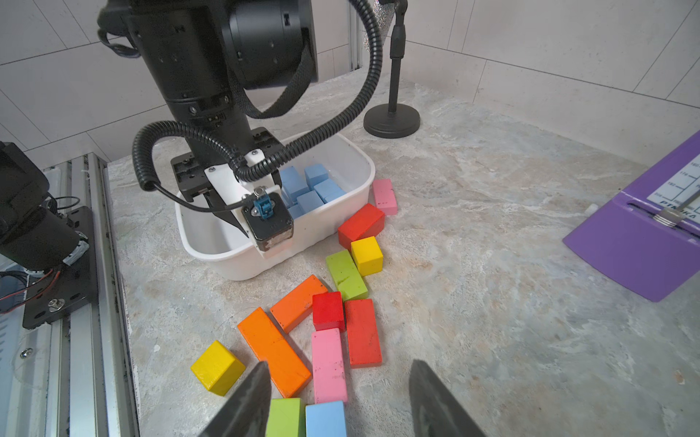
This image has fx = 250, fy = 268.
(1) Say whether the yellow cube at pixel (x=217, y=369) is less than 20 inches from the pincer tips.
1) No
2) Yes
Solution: 2) Yes
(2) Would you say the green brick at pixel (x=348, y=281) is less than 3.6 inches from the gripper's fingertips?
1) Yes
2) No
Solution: 2) No
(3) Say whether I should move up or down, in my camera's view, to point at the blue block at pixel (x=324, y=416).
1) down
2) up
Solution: 1) down
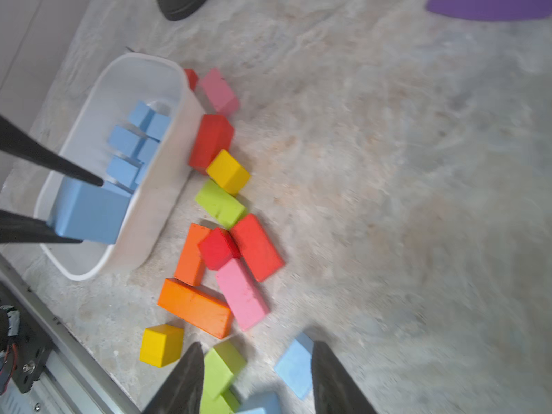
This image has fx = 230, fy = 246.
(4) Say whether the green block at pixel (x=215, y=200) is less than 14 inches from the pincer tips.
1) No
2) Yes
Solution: 2) Yes
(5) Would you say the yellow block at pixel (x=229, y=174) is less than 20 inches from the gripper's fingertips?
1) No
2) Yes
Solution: 2) Yes
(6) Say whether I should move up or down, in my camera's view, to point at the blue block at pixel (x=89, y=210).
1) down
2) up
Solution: 2) up
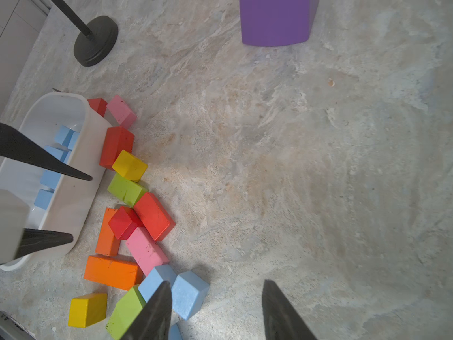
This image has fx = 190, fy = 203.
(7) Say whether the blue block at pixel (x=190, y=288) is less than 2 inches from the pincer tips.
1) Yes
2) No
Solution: 2) No
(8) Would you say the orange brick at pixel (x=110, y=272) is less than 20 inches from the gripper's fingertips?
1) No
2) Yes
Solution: 2) Yes
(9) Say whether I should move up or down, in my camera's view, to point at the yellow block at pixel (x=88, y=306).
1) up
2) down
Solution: 2) down
